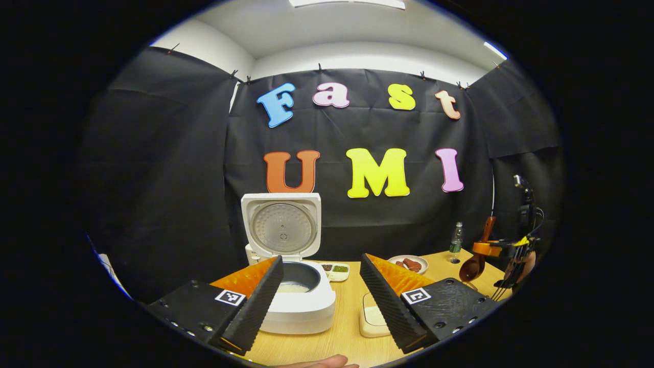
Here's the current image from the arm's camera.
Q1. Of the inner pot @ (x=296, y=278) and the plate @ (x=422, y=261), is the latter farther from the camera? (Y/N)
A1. Y

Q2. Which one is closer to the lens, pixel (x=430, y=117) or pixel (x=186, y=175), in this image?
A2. pixel (x=186, y=175)

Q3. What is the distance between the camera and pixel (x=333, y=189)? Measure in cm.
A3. 79.1

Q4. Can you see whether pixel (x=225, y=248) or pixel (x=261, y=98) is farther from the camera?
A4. pixel (x=261, y=98)

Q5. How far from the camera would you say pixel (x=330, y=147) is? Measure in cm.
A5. 80.9

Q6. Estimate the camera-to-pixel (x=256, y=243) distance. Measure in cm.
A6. 42.9

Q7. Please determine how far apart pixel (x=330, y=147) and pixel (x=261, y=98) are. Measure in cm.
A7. 59.6

